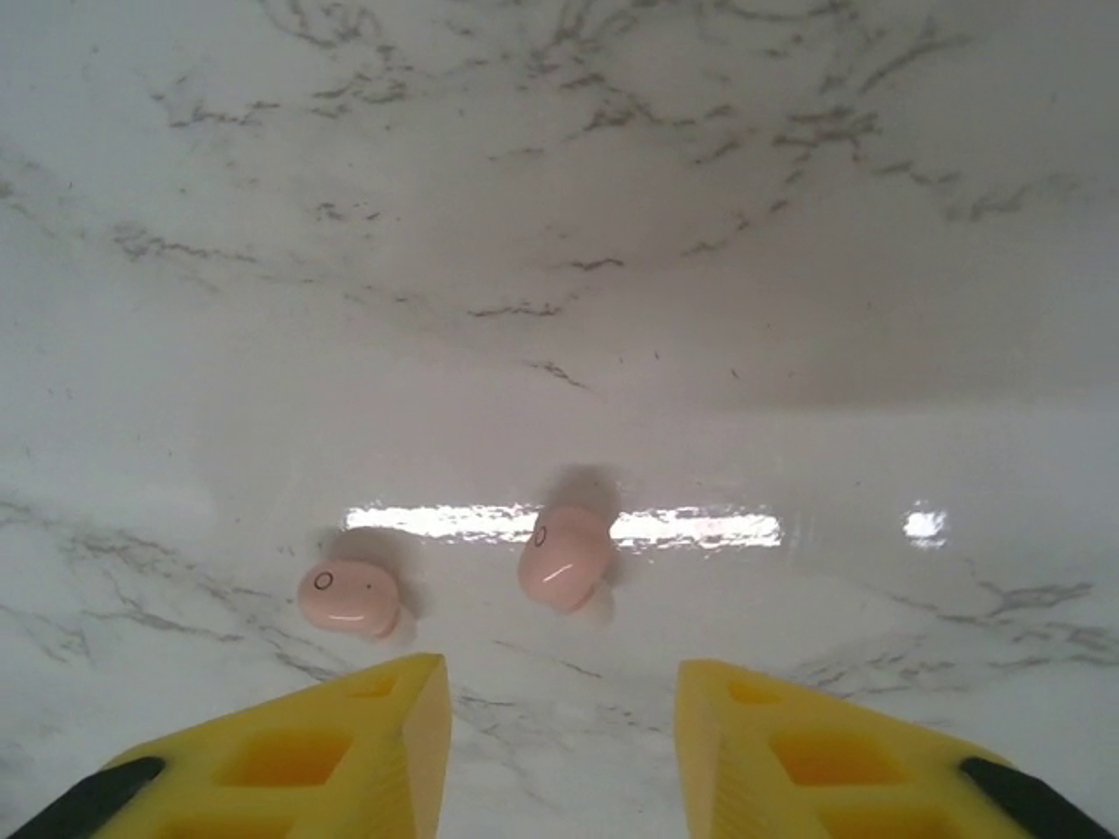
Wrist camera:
**Question:** Could you tell me the width of the small pinkish earbud @ [569, 551] (centimeters)? Number only.
**Answer:** 1.8

**Question:** So how far away from us is the small pinkish earbud @ [569, 551] in this picture (centimeters)? Number only.
**Answer:** 13.4

